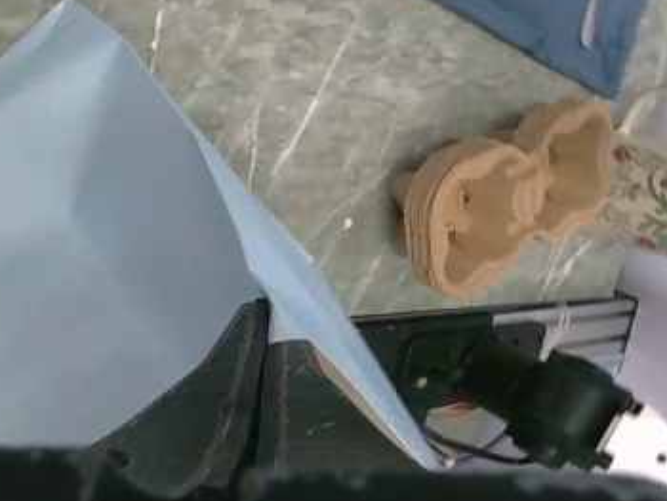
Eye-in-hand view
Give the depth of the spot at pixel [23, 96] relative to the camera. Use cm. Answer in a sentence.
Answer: From the viewpoint of this photo, the spot at pixel [23, 96] is 34.4 centimeters away.
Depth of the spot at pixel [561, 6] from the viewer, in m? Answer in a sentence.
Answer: The spot at pixel [561, 6] sits 0.624 meters from the camera.
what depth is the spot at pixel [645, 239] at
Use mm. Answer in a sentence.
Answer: The distance from the camera to the spot at pixel [645, 239] is 678 millimeters.
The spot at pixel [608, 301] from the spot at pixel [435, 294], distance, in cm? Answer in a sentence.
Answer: The real-world distance between the spot at pixel [608, 301] and the spot at pixel [435, 294] is approximately 30.0 centimeters.
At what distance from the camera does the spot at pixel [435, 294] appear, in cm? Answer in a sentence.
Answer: Along the camera's viewing axis, the spot at pixel [435, 294] is 63.6 centimeters out.
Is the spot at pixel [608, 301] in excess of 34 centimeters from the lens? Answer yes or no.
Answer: yes
